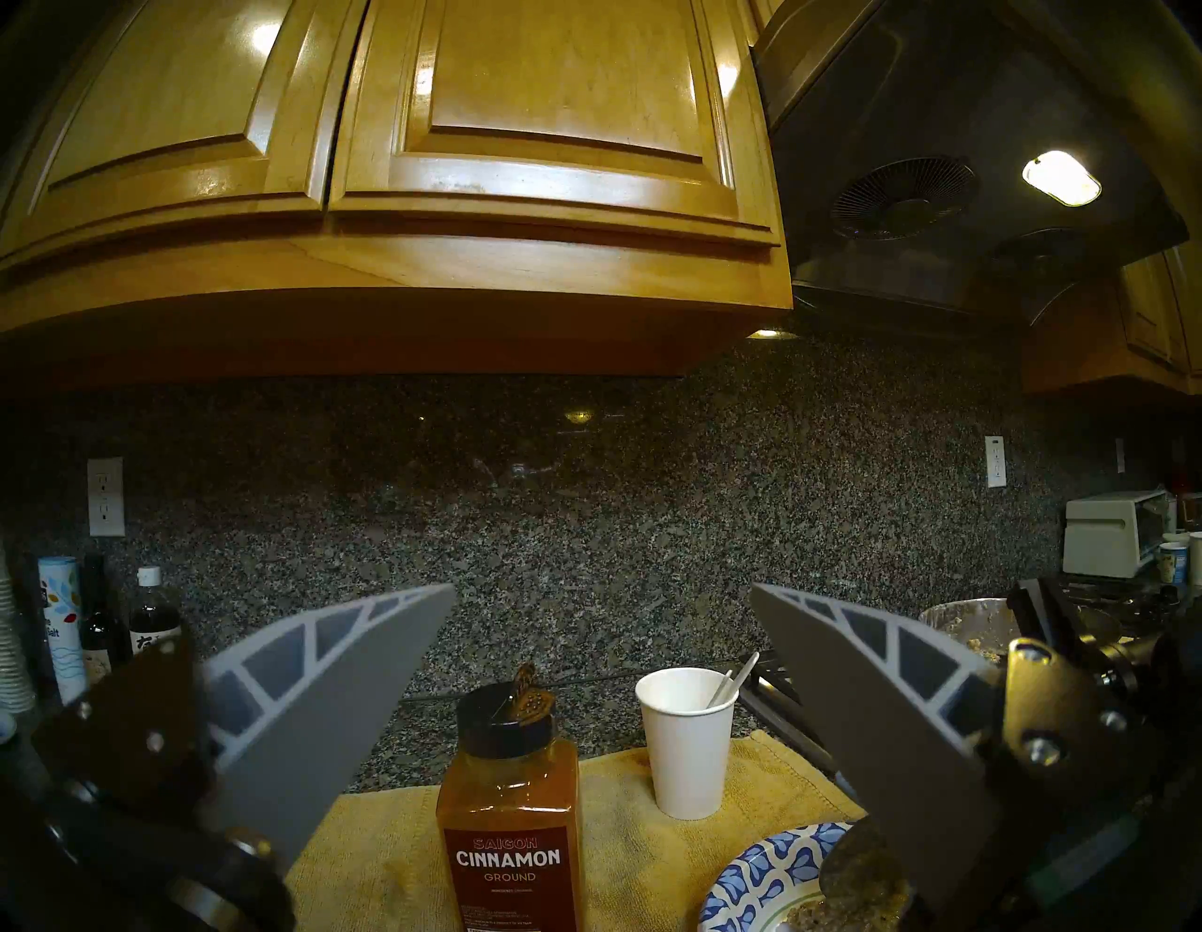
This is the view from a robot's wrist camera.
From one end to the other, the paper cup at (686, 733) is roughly 12.6cm.
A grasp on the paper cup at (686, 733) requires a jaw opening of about 6.9cm.
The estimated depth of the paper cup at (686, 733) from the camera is 34.2cm.
